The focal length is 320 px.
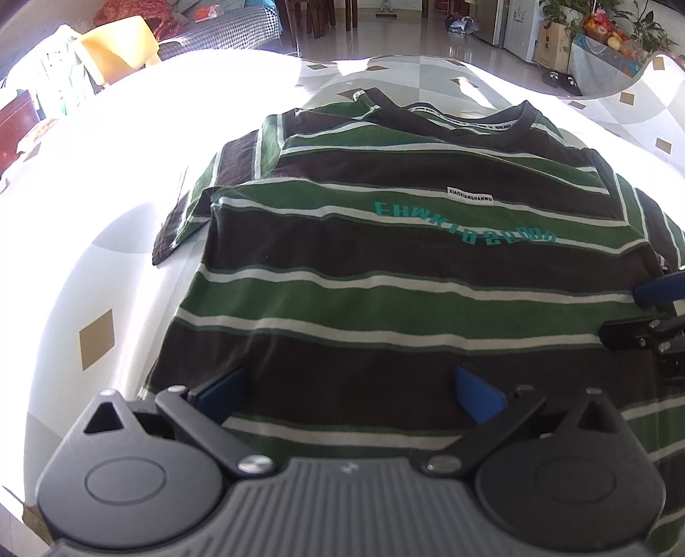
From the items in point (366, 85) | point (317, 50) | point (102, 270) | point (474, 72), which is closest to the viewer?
point (102, 270)

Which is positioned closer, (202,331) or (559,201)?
(202,331)

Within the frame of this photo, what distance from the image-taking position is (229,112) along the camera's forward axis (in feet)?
1.516

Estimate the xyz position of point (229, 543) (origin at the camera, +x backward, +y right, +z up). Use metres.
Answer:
(-0.037, -0.019, -0.040)

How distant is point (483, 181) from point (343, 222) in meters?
0.124

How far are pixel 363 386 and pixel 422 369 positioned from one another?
0.098ft

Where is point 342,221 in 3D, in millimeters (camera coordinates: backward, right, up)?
(-201, -5, 47)

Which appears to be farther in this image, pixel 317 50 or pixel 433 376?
pixel 317 50

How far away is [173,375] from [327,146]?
0.210m

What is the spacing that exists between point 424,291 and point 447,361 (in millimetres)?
43

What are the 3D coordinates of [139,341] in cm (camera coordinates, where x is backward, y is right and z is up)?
(-20.0, -15.7, -3.5)

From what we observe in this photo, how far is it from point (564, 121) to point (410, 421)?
668 millimetres

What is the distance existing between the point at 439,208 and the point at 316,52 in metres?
2.149

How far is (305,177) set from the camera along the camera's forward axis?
229 millimetres

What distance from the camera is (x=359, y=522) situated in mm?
44

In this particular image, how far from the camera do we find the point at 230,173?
276mm

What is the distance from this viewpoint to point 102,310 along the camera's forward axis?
230 mm

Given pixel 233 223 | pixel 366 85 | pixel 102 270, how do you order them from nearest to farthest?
pixel 233 223 → pixel 102 270 → pixel 366 85

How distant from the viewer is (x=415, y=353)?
15.5cm

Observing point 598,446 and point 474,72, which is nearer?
point 598,446

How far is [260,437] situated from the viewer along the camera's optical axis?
0.134 m

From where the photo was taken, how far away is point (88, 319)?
0.224m

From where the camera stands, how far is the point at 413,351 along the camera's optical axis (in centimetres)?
15.5
